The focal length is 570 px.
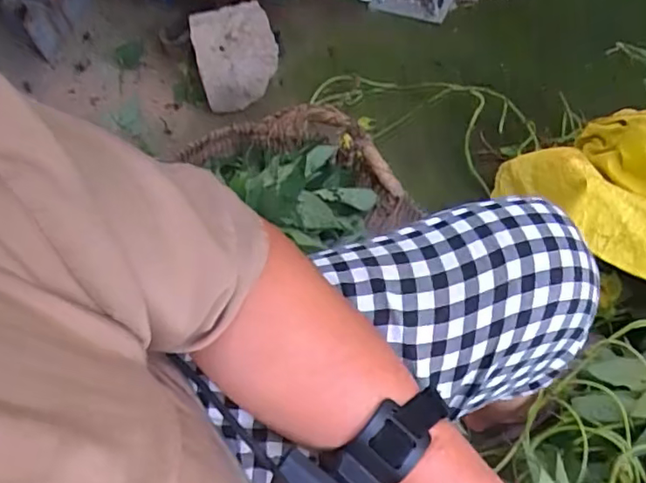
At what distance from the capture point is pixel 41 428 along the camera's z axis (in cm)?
20.0

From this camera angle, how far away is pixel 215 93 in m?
1.292

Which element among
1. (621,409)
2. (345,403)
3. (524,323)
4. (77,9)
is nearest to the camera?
(345,403)

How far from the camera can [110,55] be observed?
5.045 feet

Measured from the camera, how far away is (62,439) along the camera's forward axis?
0.667ft

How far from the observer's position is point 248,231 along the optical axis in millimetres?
340

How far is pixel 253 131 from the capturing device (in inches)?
40.92

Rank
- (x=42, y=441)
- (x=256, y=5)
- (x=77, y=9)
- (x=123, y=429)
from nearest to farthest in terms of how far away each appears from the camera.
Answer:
(x=42, y=441), (x=123, y=429), (x=256, y=5), (x=77, y=9)

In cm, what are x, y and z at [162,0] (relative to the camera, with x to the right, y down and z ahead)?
(-42.5, -64.2, 153.7)

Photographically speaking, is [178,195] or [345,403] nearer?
[178,195]

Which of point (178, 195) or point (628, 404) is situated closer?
point (178, 195)

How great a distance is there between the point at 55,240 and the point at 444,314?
0.254m

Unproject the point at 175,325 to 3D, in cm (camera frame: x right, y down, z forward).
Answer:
(-7.5, 4.3, 29.8)

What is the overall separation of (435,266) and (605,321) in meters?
0.524

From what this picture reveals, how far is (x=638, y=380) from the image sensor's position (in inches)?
26.08

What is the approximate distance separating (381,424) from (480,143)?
903mm

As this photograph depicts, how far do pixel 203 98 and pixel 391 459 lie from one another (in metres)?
1.125

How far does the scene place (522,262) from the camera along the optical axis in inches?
15.47

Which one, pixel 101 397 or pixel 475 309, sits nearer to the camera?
pixel 101 397

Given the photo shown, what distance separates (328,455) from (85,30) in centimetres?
154.2

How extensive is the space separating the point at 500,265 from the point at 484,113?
80.2cm

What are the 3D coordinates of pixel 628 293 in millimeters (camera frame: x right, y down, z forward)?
(456, 78, 837)

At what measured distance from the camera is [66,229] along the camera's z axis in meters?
0.224
